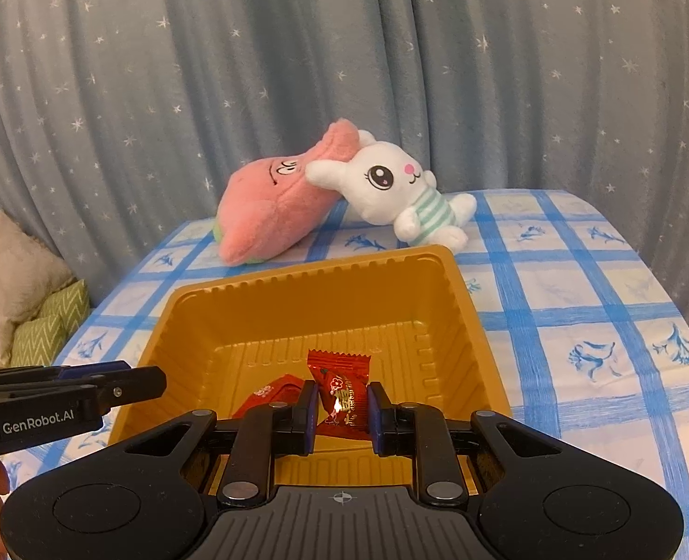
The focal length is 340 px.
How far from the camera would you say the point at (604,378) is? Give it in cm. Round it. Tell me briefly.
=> Measured from the camera, the point at (604,378) is 23 cm away.
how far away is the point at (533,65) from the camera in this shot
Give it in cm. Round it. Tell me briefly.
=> Seen from the camera, the point at (533,65) lies at a depth of 47 cm.
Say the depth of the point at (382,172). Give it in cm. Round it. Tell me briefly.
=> The distance from the camera to the point at (382,172) is 36 cm.
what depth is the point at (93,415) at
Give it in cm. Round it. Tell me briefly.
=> The point at (93,415) is at a depth of 11 cm.
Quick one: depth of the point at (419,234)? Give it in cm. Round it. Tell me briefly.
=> The point at (419,234) has a depth from the camera of 37 cm.
